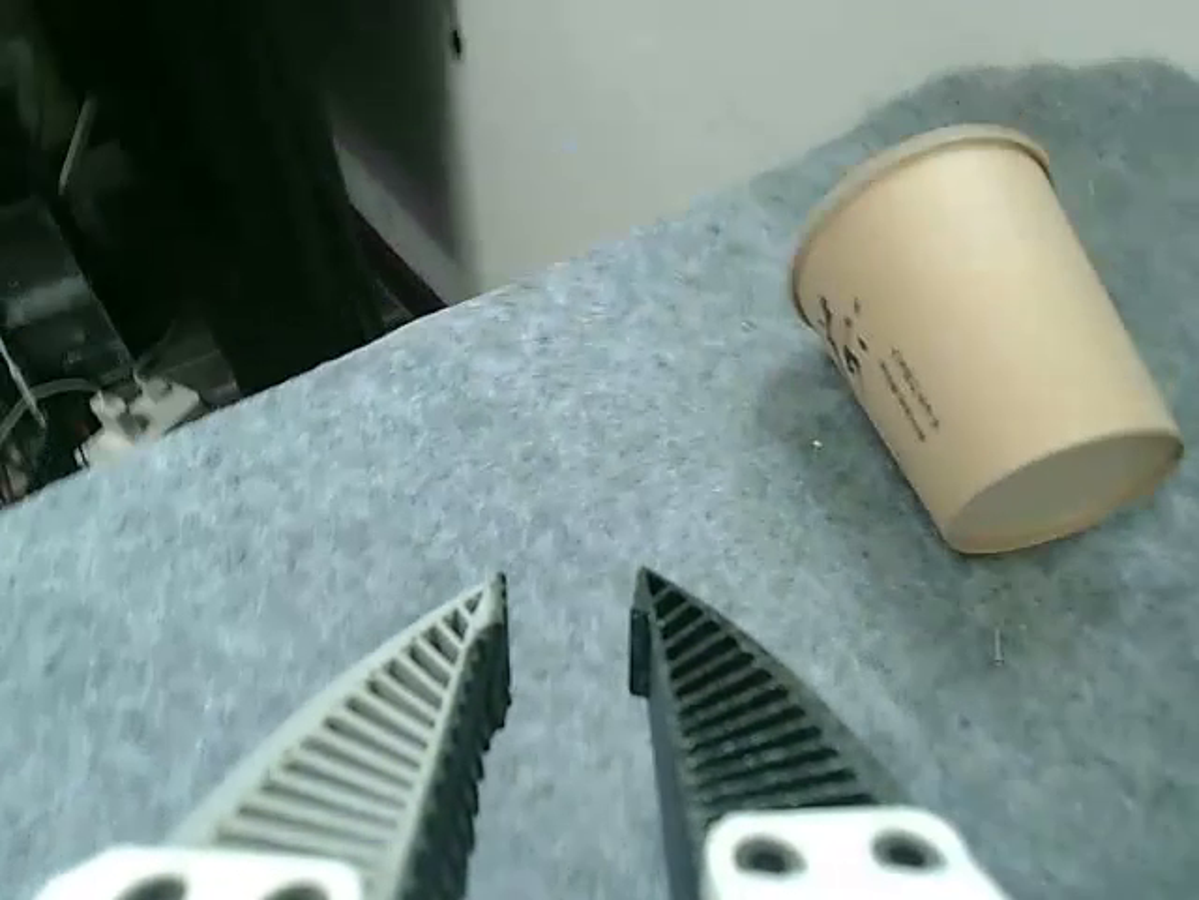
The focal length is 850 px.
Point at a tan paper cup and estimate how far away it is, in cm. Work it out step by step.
Position in the image: (947, 285)
Endpoints: (884, 154), (1067, 532)
Size in the image = sqrt((1067 - 884)^2 + (532 - 154)^2) = 420 px
Physical size ≈ 9.3 cm
Distance from the camera = focal length * physical size / size in the image = 850 * 9.3 / 420 = 18.8 cm
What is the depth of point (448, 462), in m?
0.23
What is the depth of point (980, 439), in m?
0.17
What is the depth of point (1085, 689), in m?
0.18
